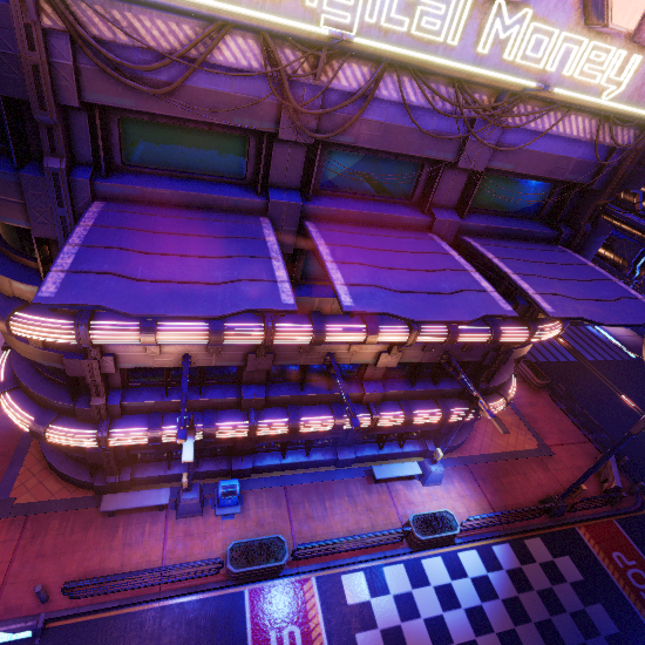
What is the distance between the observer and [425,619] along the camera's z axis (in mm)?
15003

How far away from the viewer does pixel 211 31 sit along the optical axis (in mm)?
6623

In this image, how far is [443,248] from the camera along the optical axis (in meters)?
10.3

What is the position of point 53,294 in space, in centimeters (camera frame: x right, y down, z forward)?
(-415, -44, 564)

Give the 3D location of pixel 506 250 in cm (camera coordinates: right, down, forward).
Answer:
(543, -217, 1121)

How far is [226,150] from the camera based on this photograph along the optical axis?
925 cm

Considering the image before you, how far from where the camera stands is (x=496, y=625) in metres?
15.4

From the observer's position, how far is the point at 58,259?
20.6 feet

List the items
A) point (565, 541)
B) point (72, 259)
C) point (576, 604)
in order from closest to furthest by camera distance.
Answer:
point (72, 259) < point (576, 604) < point (565, 541)

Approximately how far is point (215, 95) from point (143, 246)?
3714mm

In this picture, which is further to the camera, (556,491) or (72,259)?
(556,491)

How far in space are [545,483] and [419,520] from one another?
8.70 m

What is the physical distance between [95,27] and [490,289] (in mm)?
9661

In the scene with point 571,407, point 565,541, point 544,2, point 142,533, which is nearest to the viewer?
point 544,2

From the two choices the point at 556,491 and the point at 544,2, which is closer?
the point at 544,2

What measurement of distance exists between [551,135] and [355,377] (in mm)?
10625

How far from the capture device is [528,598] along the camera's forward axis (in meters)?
16.4

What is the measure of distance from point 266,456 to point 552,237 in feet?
48.1

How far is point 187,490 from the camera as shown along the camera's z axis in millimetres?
15407

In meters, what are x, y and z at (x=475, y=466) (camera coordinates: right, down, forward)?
(8.18, 7.65, 20.87)

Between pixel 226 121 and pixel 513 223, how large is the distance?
9.48m

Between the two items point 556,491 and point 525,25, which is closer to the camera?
point 525,25

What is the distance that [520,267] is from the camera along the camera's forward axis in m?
10.3
